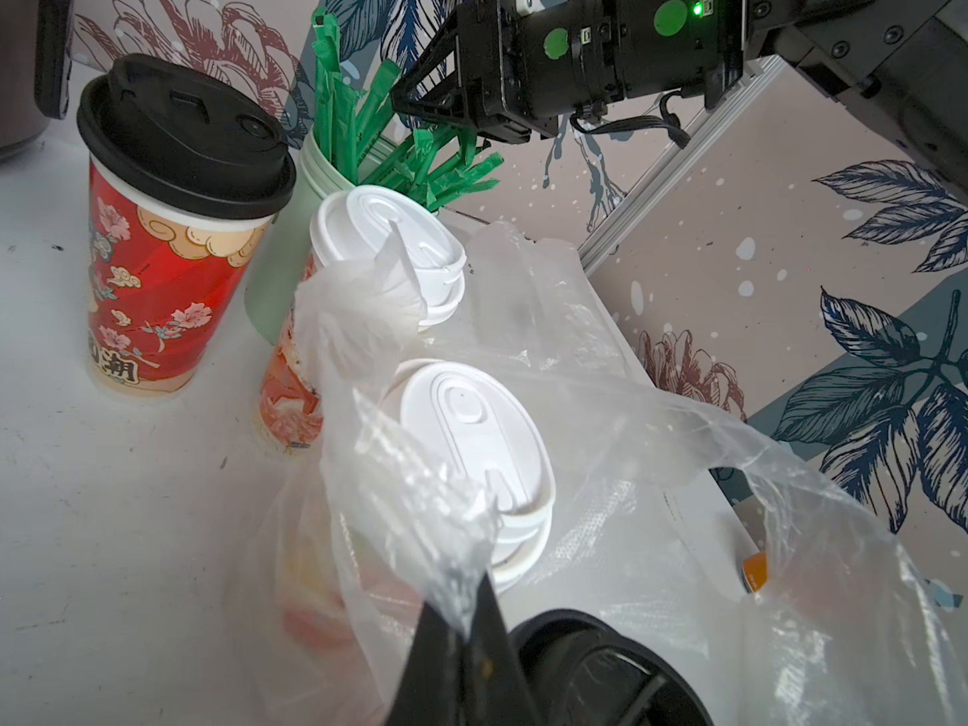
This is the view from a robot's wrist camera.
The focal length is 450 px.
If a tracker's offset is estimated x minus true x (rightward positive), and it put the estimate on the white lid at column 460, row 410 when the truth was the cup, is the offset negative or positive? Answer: positive
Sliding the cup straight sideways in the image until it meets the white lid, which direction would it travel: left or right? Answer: right
